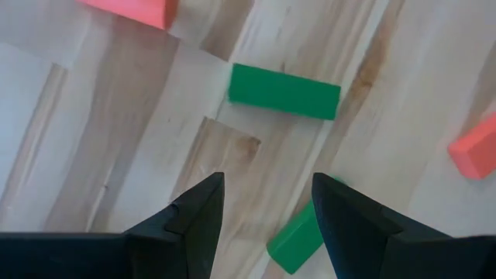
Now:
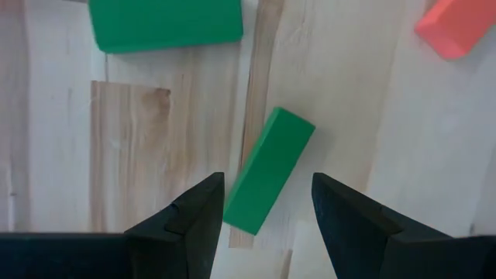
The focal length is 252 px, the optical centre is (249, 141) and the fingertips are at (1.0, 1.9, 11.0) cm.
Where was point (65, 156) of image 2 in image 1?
[160, 168]
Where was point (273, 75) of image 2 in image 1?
[339, 152]
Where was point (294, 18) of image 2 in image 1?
[367, 114]
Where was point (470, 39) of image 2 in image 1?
[486, 168]
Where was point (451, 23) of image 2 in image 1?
[476, 154]
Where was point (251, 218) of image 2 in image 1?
[292, 260]
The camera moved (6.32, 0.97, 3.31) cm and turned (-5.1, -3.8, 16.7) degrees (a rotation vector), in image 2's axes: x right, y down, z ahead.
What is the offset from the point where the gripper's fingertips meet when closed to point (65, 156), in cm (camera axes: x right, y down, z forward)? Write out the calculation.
Same point in image 1: (160, 168)
Lens distortion: small
Corrected for the turn = (160, 168) rotated by (5.1, 3.8, -16.7) degrees = (187, 167)
Shift in x = 187 − 65 = 122 px
Pixels from centre = 187 − 249 = -62 px
Depth = (focal length × move right − pixels from centre × move ahead) / shift = (252 × 6.32 − (-62) × 3.31) / 122 = (1592.64 − (-205.22)) / 122 = 1797.86 / 122 = 14.7 cm
Right of the camera ≈ -10.9 cm
Down from the camera ≈ 0.9 cm
From the fingertips = (right, down, depth) − fingertips = (-10.9, 0.9, 14.7) − (1.0, 1.9, 11.0) = (-11.9, -1.0, 3.7) cm
Is that point where the fingertips would close? no
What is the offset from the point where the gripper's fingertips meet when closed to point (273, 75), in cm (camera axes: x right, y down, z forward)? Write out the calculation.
Same point in image 1: (339, 152)
Lens distortion: small
Corrected for the turn = (339, 152) rotated by (5.1, 3.8, -16.7) degrees = (355, 100)
Shift in x = 355 − 273 = 82 px
Pixels from centre = 355 − 249 = 106 px
Depth = (focal length × move right − pixels from centre × move ahead) / shift = (252 × 6.32 − 106 × 3.31) / 82 = (1592.64 − 350.86) / 82 = 1241.78 / 82 = 15.1 cm
Right of the camera = (x − centre x) × depth / focal length = (273 − 249) × 15.1 / 252 = 1.4 cm
Down from the camera = (y − centre y) × depth / focal length = (75 − 141) × 15.1 / 252 = -4.0 cm
From the fingertips = (right, down, depth) − fingertips = (1.4, -4.0, 15.1) − (1.0, 1.9, 11.0) = (0.4, -5.9, 4.1) cm
Is that point where the fingertips would close? no
